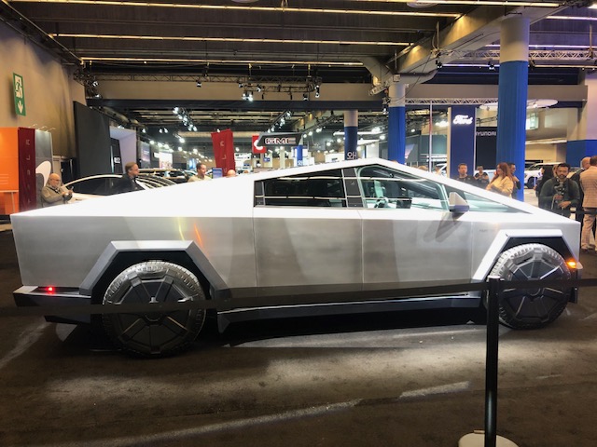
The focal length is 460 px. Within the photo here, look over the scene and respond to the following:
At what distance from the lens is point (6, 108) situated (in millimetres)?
12188

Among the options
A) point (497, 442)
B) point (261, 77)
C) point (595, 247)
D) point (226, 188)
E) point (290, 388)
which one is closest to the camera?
point (497, 442)

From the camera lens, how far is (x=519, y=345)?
373 centimetres

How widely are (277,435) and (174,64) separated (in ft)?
63.5

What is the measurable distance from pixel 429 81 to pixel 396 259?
20630 millimetres

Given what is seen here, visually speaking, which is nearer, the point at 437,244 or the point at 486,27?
the point at 437,244

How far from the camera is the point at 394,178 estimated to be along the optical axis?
397 centimetres

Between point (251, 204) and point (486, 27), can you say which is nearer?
point (251, 204)

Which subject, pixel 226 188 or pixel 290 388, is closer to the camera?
pixel 290 388

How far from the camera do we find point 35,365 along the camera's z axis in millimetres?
3480

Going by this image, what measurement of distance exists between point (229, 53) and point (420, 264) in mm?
14609

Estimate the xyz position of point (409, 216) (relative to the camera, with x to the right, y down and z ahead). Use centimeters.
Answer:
(90, -6, 372)

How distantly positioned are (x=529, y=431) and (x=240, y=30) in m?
13.4

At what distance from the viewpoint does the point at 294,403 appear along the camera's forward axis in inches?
113

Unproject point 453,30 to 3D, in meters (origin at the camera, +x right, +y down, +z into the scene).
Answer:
(4.20, -5.23, 12.44)

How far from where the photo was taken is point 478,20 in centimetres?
1113

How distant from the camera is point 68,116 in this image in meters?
17.8

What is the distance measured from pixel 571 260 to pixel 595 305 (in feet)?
3.84

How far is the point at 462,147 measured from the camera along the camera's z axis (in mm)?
21344

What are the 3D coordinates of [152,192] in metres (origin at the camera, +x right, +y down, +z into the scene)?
(-1.13, -0.24, 3.56)

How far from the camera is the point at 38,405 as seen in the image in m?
2.89

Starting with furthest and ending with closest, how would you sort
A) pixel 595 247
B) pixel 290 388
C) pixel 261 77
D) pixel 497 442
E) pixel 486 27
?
pixel 261 77 → pixel 486 27 → pixel 595 247 → pixel 290 388 → pixel 497 442

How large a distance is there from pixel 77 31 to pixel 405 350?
13858mm
